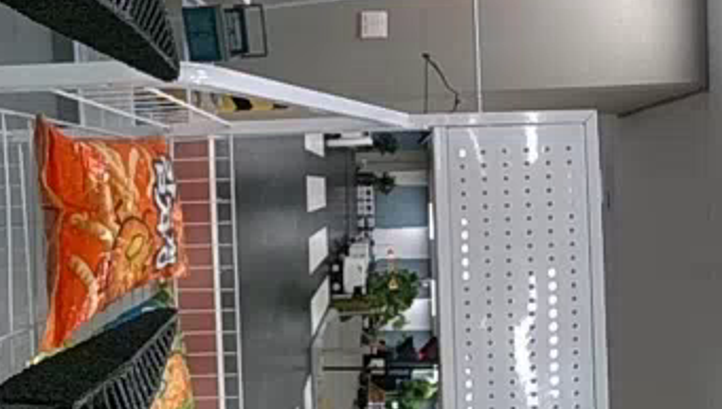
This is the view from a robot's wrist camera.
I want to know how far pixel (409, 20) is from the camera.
approximately 2.16 m
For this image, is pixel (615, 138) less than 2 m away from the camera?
no
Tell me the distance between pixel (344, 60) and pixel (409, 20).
approximately 0.37 m
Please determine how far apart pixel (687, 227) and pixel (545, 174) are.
approximately 2.20 m
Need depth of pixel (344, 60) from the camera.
approximately 2.19 m
